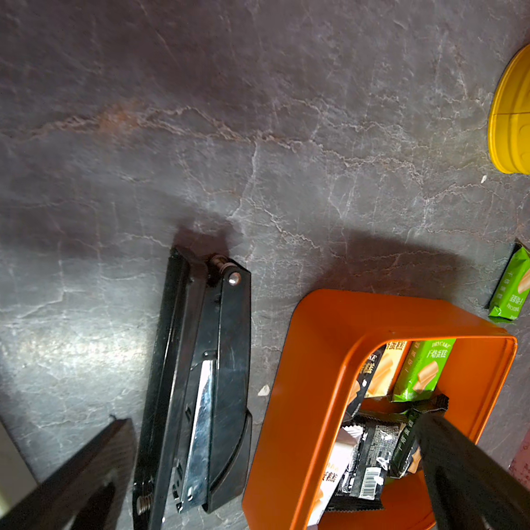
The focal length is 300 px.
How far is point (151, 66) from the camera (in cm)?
12.2
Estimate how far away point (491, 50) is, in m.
0.211
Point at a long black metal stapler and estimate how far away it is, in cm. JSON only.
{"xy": [196, 427], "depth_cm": 15.6}
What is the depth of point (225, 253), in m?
0.161
